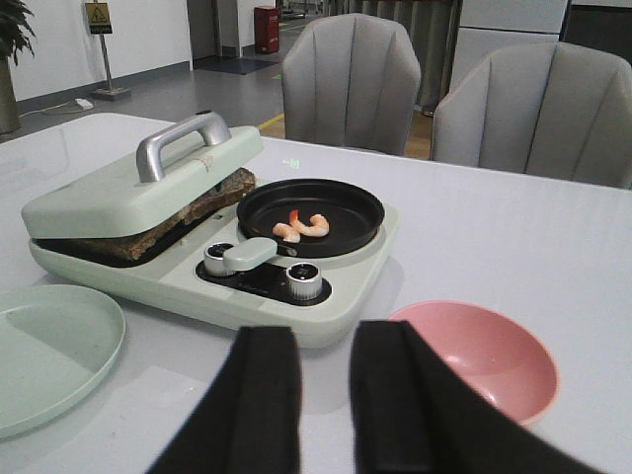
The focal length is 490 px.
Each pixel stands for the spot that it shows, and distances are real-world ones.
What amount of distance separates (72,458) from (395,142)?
5.075 feet

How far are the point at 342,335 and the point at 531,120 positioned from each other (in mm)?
1033

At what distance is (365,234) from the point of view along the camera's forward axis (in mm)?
492

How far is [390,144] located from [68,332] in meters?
1.459

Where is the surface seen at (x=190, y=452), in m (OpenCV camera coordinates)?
(-0.018, 0.032, 0.070)

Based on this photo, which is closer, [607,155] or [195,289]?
[195,289]

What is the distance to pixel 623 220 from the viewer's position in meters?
0.707

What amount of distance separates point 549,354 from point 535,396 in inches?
1.40

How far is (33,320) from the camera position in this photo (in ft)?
1.567

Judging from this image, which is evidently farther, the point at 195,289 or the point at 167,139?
the point at 167,139

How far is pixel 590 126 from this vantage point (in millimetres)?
1154

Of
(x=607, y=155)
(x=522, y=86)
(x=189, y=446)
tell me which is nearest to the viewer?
(x=189, y=446)

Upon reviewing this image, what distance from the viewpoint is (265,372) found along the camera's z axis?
9.0cm

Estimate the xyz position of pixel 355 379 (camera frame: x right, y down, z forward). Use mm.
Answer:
(8, 30, 94)

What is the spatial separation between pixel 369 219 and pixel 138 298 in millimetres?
260

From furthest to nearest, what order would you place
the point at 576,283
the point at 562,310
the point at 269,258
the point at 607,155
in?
the point at 607,155 → the point at 576,283 → the point at 562,310 → the point at 269,258

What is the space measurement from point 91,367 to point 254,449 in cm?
40.4

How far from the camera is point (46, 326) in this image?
47.1 centimetres

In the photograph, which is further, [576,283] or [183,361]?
[576,283]

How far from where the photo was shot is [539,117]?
1234mm

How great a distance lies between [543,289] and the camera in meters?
0.550

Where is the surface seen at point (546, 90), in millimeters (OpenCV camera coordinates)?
(580, -336, 1220)

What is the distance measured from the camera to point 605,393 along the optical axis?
0.417 metres
